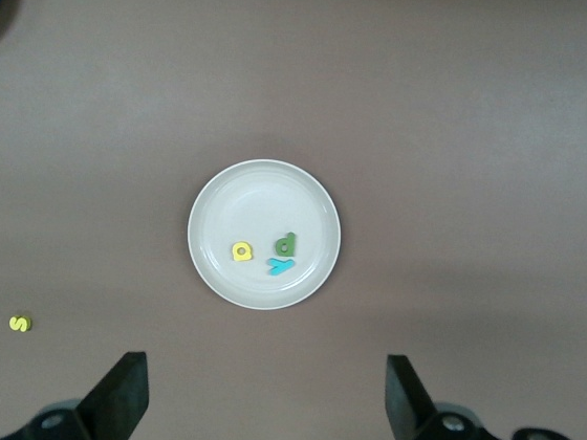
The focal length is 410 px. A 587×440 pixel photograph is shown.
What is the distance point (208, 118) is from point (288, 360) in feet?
1.152

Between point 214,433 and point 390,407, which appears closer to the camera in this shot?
point 390,407

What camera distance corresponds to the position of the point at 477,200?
1.777 ft

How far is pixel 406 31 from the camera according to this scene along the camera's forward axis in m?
0.516

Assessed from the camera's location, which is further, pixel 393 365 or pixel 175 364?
pixel 175 364

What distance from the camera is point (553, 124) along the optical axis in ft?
1.731

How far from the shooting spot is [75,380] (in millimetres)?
583

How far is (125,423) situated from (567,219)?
597mm

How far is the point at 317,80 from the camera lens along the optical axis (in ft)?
1.723

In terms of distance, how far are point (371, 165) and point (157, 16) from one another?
13.31 inches

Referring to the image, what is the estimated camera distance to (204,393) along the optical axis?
0.583m

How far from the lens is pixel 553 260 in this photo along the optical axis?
0.550 meters

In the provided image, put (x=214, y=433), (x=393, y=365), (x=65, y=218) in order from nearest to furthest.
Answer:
1. (x=393, y=365)
2. (x=65, y=218)
3. (x=214, y=433)

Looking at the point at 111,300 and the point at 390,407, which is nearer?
the point at 390,407

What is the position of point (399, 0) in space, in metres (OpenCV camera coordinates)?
(0.136, -0.281, 0.512)

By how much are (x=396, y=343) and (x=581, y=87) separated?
42.0 centimetres

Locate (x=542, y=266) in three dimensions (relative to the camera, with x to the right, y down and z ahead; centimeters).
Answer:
(34.3, 6.4, 55.1)

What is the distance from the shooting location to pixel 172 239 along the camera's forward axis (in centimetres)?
55.5

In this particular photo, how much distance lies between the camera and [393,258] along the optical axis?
55.3cm

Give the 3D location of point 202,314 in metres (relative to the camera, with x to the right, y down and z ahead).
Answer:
(-0.127, 0.132, 0.568)

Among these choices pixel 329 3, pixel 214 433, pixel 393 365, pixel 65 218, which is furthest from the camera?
pixel 214 433

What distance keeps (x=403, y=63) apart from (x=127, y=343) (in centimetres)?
53.6

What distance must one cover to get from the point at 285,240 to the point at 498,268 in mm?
295
